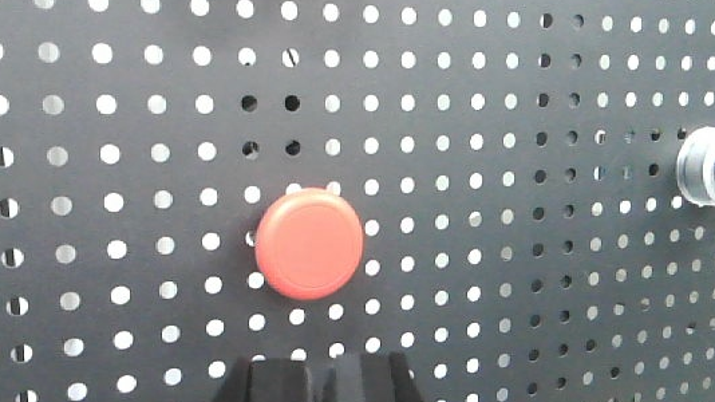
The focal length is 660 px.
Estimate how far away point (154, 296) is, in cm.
22.7
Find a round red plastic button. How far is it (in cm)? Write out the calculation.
Pixel: (311, 231)
Edges: (309, 189), (309, 299)
Apparent span = 299 - 189 = 110 px
True span ≈ 4.0 cm
Depth = focal length * true span / apparent span = 660 * 4.0 / 110 = 24.0 cm
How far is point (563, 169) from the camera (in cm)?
28.5
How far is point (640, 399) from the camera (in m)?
0.336
